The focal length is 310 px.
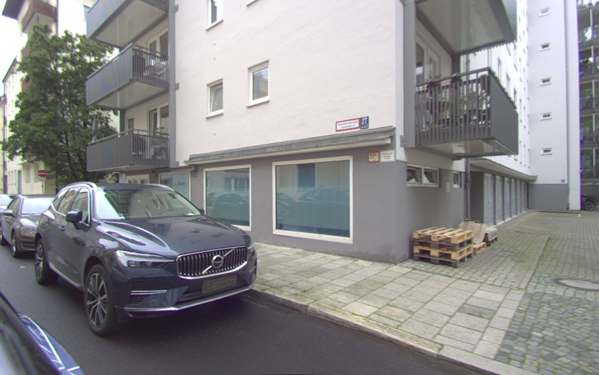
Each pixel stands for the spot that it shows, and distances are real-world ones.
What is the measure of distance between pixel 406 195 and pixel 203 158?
21.7 feet

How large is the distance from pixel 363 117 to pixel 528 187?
87.5 feet

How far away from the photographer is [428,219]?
7.06 meters

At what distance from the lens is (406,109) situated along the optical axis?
599 cm

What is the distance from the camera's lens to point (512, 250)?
755 centimetres

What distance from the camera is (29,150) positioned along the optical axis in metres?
23.0

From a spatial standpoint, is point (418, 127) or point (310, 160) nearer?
point (418, 127)

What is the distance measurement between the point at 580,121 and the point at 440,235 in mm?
25976

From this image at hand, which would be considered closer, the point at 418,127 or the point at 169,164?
the point at 418,127

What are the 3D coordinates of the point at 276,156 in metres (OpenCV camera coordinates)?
(-0.46, -0.74, 7.86)

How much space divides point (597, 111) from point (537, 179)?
7.79 m

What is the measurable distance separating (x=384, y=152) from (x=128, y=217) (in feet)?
16.7

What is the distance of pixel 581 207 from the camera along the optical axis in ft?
78.0

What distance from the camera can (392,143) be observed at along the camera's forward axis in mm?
5874

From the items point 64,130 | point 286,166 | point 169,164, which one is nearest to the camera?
point 286,166

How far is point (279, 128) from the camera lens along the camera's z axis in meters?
7.79

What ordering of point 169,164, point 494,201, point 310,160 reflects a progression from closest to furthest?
point 310,160, point 169,164, point 494,201

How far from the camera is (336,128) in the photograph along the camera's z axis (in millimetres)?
6657

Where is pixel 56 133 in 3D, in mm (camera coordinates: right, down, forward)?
(-18911, -4039, 24654)

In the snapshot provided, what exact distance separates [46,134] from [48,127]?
5.60 ft

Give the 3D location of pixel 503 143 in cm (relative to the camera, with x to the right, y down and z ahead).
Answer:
(382, -77, 570)

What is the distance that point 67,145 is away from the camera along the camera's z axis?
23.7 meters

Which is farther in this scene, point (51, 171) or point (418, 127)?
point (51, 171)
